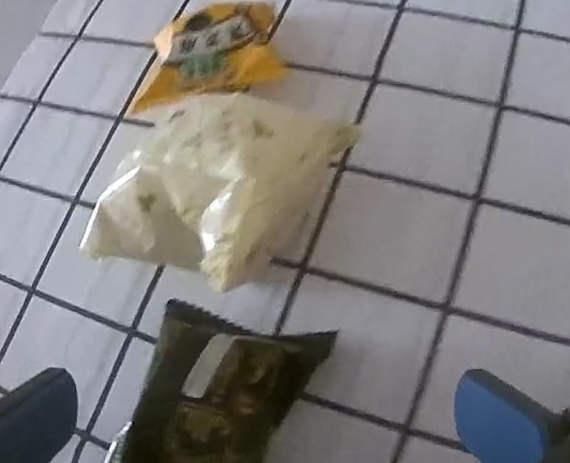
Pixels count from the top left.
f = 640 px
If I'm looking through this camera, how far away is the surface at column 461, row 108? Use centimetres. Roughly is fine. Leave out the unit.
21
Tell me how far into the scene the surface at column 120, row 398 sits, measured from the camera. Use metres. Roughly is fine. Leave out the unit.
0.20
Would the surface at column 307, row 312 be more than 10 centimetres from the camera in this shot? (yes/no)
yes
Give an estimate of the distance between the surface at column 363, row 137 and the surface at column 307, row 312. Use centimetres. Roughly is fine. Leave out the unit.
6
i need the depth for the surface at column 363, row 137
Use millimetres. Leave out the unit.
217
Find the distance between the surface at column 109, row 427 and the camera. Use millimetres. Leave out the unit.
192
